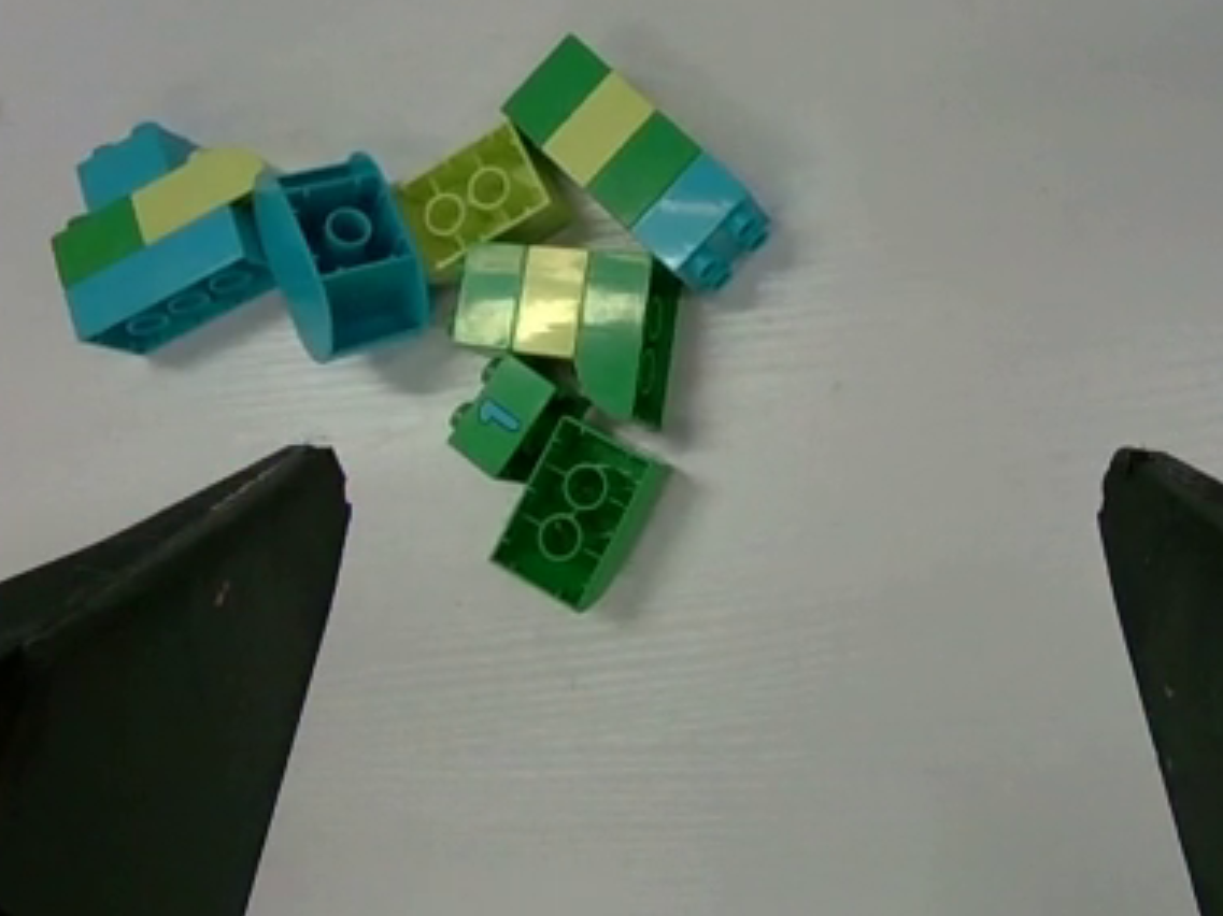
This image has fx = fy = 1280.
<question>how wide is the dark green lego located at (x=592, y=488), more than 5 centimeters?
(A) No
(B) Yes</question>
<answer>A</answer>
<question>Please report the distance between the lens and the dark green lego located at (x=592, y=488).
(A) 119.4 centimeters
(B) 20.1 centimeters
(C) 36.5 centimeters
(D) 66.0 centimeters</question>
<answer>C</answer>
